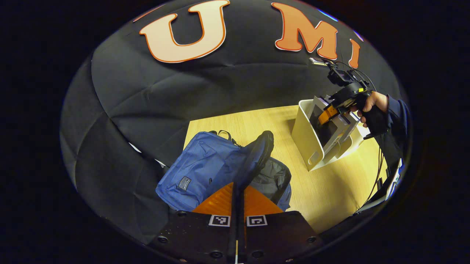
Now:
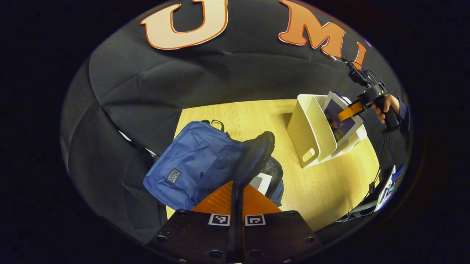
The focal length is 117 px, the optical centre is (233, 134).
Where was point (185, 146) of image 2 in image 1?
[194, 155]
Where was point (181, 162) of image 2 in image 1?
[191, 170]
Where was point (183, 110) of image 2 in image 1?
[191, 122]
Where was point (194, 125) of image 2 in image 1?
[201, 136]
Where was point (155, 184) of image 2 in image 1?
[167, 191]
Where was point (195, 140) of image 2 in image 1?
[203, 149]
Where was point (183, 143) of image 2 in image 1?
[192, 152]
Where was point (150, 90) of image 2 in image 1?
[158, 103]
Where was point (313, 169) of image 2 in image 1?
[319, 171]
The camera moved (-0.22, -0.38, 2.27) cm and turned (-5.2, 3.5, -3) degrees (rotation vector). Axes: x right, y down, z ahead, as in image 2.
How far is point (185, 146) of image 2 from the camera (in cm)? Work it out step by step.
Same point in image 1: (194, 155)
Lens distortion: small
With the camera's turn undone = (194, 155) rotated by (5.2, -3.5, 3) degrees = (186, 142)
Shift in y = 142 - 146 = -4 px, too small to triangulate
Depth ≈ 34.0 cm
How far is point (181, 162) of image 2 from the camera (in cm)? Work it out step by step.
Same point in image 1: (191, 170)
Lens distortion: too large to triangulate
Depth ≈ 30.6 cm
